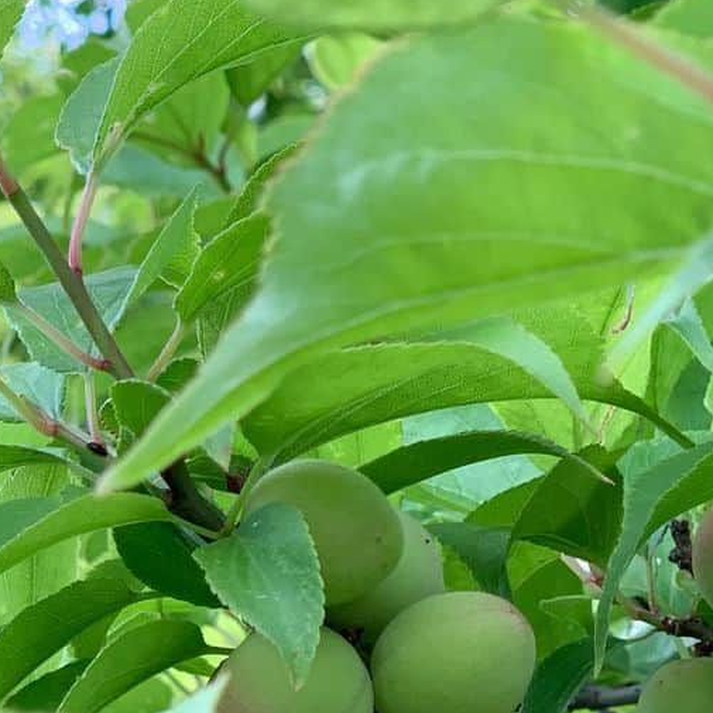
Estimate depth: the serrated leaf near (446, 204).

31.3 centimetres.

